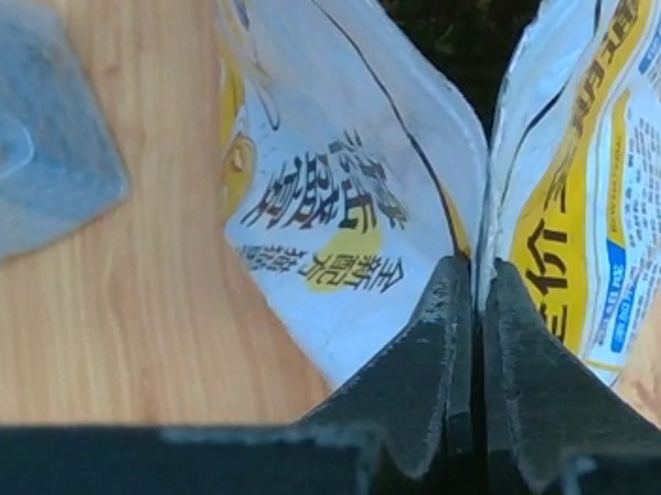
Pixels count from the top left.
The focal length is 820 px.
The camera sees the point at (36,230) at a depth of 16.7 inches.
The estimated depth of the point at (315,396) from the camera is 16.0 inches.
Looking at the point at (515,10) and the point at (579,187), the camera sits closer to the point at (579,187).
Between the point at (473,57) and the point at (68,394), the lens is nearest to the point at (473,57).
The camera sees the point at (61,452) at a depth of 1.5 inches.
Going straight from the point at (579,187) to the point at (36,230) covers 12.6 inches.
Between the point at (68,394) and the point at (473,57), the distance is 11.1 inches.
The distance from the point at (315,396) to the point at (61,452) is 14.7 inches.
